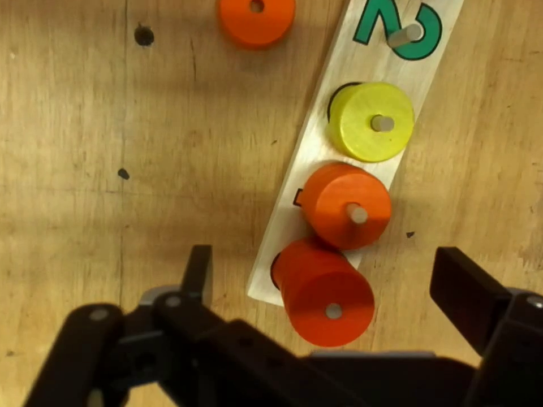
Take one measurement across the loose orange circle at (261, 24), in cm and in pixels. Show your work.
Real size ≈ 3.4 cm
Edges: (220, 24), (291, 24)
Apparent size = 291 - 220 = 71 px
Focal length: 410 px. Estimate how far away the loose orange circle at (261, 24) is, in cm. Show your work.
Depth = focal length * real size / apparent size = 410 * 3.4 / 71 = 19.6 cm
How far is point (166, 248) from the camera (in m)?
0.230
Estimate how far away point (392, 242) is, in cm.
23.9
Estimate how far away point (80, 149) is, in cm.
21.5
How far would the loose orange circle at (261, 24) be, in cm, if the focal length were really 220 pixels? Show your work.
Depth = focal length * real size / apparent size = 220 * 3.4 / 71 = 10.5 cm
